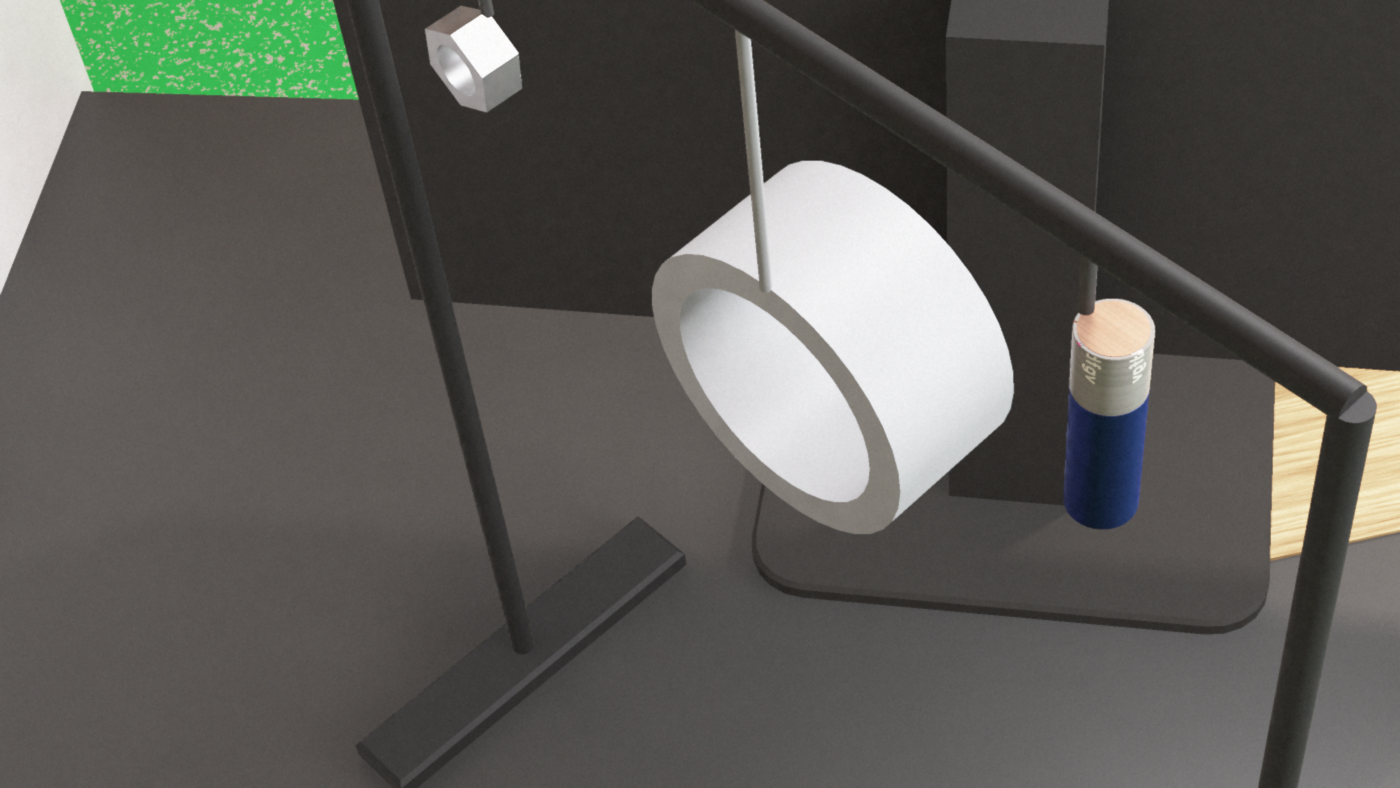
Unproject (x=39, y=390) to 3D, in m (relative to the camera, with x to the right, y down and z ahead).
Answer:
(-0.313, -0.002, 1.173)

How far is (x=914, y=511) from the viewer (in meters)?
1.072

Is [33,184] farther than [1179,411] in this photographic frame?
Yes

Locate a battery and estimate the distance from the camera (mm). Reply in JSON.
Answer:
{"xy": [1107, 413], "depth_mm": 565}

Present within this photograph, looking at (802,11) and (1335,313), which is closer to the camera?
(802,11)

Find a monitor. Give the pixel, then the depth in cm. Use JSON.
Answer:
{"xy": [1063, 90], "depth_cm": 87.8}

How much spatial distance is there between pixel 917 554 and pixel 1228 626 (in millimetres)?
133

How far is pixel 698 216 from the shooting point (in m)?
1.001

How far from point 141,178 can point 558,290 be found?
1.019ft

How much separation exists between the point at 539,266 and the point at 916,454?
0.385 m

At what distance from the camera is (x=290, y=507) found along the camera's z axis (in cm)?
111.7

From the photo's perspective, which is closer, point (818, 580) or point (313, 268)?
point (818, 580)

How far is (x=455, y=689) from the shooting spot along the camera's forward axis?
3.392ft

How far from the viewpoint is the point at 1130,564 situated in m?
1.046

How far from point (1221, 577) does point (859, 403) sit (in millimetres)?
410

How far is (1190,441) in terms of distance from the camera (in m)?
1.084

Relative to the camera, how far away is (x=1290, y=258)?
96.3 centimetres

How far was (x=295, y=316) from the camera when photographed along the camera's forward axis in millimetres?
1189

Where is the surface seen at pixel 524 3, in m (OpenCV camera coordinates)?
(-0.066, -0.146, 0.925)
